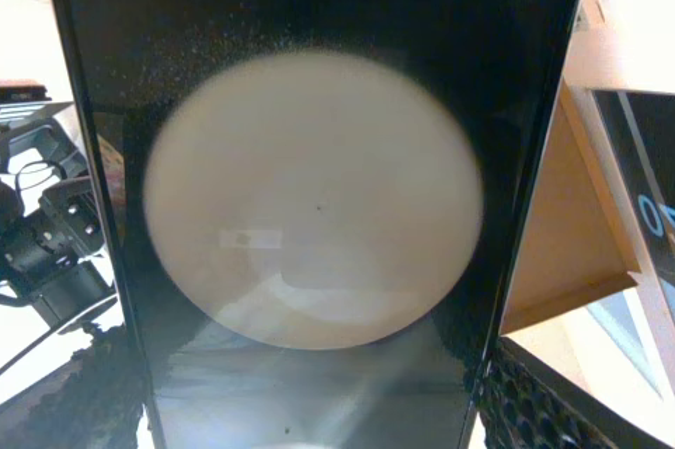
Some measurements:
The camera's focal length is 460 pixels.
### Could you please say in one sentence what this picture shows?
It shows a glossy dark panel with a large pale beige oval on it, with black mechanical parts to the left and a brown cardboard-like piece to the right.

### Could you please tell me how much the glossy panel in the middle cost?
Sorry, the photo can't tell me that.

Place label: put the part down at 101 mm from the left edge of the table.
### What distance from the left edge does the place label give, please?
101 mm.

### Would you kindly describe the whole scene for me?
A shiny, dark-edged panel fills the middle of the view, with a big pale oval on it and some light reflections near the bottom. On the left there is black mechanical equipment with a cable against a bright background. On the right there is a brown, cardboard-like piece, with a black textured part below it at the bottom edge.

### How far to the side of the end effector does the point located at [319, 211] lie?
Right 0.1 cm.

